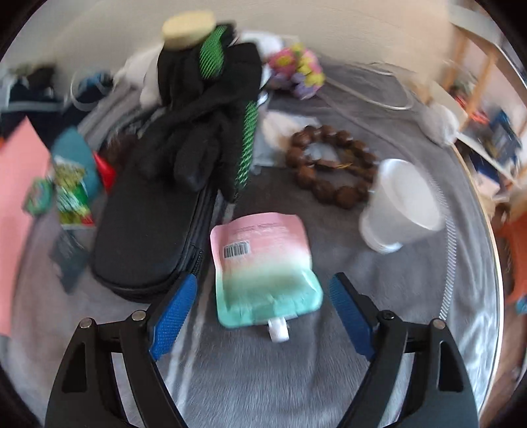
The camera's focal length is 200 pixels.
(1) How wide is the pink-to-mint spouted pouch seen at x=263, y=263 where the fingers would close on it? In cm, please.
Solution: About 6.4 centimeters.
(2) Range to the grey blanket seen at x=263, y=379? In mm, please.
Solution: Around 99 millimeters.
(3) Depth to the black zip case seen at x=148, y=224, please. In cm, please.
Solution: I'd estimate 12.6 centimeters.
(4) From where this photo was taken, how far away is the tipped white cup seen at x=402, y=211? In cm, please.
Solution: I'd estimate 10.8 centimeters.
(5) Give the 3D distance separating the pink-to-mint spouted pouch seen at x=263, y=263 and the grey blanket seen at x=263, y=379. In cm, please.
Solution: Around 7.8 centimeters.
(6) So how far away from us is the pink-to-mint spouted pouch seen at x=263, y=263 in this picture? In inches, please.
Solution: Estimated at 4.8 inches.
